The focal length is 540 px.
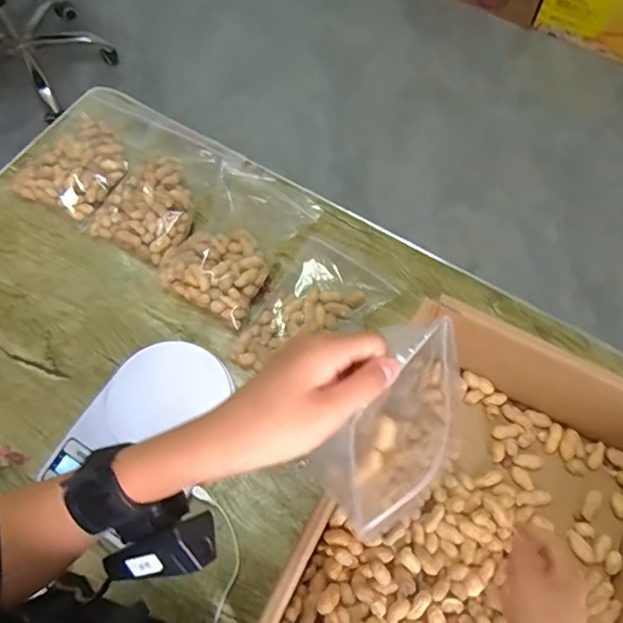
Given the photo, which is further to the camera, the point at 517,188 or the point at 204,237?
the point at 517,188

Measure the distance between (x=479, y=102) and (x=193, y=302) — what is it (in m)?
1.44

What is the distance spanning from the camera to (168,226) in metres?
0.71

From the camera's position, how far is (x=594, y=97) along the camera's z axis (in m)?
1.84

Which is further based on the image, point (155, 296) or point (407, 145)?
point (407, 145)

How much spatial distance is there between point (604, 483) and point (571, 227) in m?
1.28

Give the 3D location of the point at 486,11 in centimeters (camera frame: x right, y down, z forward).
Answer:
(65.0, -111.3, 201.8)

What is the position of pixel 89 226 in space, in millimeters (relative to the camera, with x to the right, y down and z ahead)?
(-301, -115, 737)

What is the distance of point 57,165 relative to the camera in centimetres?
74.9

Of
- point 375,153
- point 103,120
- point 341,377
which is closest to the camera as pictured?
point 341,377

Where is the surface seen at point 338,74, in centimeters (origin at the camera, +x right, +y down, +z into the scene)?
(8.6, -75.1, 172.1)

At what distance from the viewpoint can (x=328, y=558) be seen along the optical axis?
1.744ft

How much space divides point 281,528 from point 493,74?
1.73 m

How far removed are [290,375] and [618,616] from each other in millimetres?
450

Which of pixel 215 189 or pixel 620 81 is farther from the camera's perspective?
pixel 620 81

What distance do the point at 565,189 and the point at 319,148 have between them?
2.594ft

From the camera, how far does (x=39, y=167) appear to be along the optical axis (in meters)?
0.75

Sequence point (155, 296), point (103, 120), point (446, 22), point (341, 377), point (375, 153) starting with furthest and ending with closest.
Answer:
point (446, 22) → point (375, 153) → point (103, 120) → point (155, 296) → point (341, 377)

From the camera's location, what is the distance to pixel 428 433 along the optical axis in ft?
2.03

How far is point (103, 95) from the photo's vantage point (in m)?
0.83

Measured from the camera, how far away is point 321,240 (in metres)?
0.71

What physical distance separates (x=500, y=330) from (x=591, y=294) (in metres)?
1.21

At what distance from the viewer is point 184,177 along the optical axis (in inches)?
30.62
